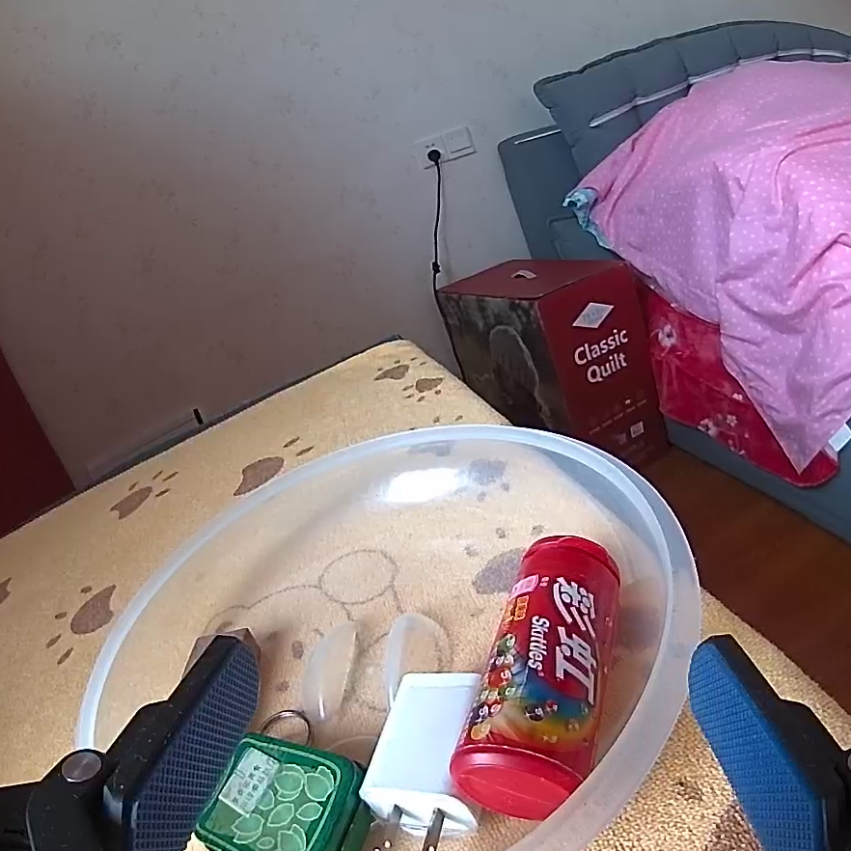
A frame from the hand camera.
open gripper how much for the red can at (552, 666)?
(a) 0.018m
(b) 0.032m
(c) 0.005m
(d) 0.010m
b
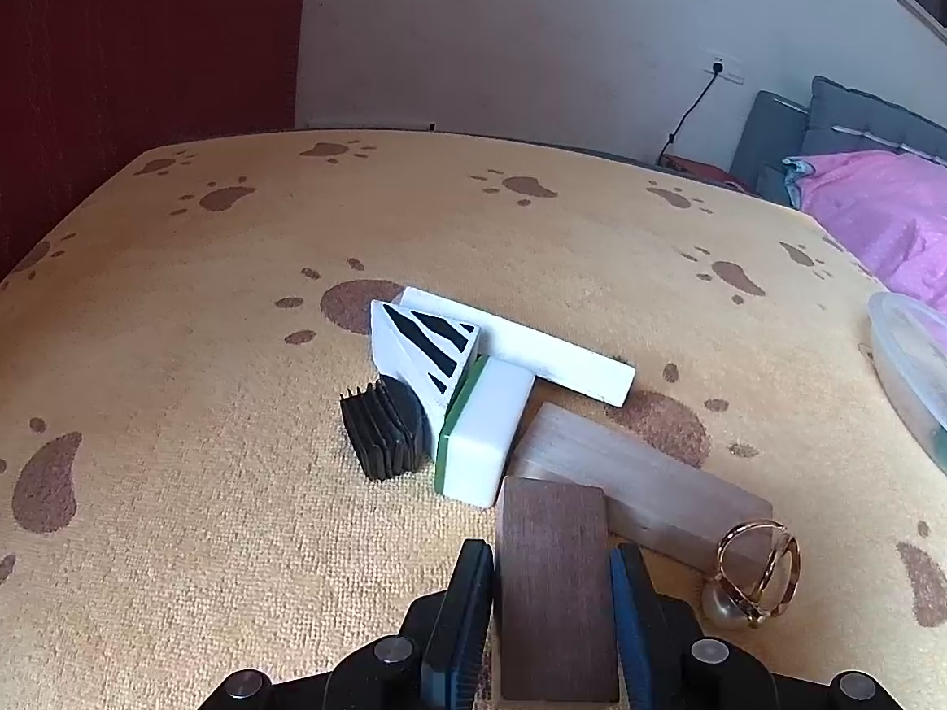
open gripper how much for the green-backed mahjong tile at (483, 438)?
0.019m
